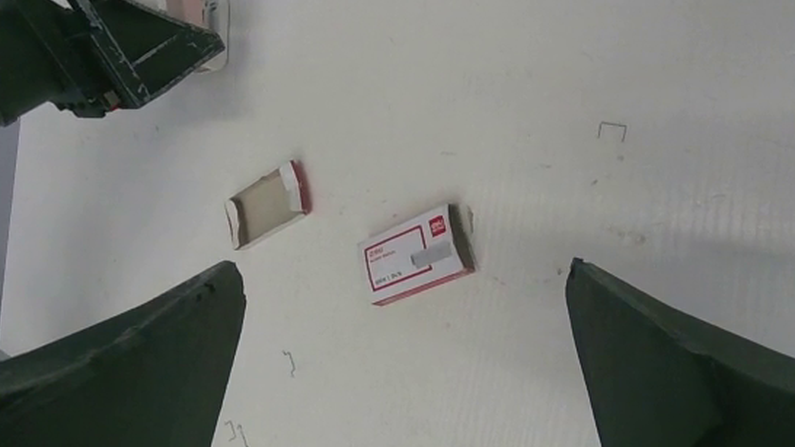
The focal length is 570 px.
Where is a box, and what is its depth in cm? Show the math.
Pixel: (424, 254)
Opposite edges: (404, 223), (428, 287)
Size in the image = √((428 - 404)² + (287 - 223)²) = 68 px
Real size ≈ 3.9 cm
Depth = focal length · real size / size in the image = 570 · 3.9 / 68 = 32.7 cm
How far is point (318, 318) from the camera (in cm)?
37.4
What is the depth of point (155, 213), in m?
0.488
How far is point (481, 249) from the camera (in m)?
0.309
